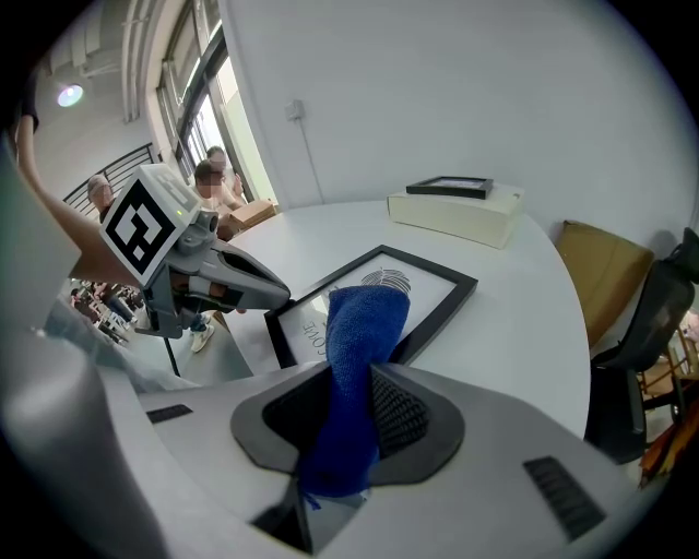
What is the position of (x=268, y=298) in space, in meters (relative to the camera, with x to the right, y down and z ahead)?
(-0.094, 0.022, 0.175)

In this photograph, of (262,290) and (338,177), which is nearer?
(262,290)

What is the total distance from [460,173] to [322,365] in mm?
668

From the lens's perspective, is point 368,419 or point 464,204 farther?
point 464,204

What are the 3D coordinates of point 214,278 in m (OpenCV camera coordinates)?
(-0.134, 0.000, 0.135)

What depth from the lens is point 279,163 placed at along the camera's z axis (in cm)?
79.9

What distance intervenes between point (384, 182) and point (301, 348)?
672mm

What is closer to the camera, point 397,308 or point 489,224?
point 397,308

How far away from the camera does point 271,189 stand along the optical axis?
93.1 centimetres

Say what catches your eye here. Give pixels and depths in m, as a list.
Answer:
- cloth [354, 349]: 0.102 m

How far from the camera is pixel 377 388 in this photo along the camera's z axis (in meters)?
0.085

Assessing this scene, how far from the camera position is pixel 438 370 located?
107 mm

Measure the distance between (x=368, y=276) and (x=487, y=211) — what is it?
7.94 inches

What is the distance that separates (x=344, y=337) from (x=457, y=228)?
0.864 feet

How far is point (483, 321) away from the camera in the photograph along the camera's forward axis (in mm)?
127

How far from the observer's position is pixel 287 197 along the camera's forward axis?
929 millimetres

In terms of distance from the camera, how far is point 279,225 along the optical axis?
0.639 metres

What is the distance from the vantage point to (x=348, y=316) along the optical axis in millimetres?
115
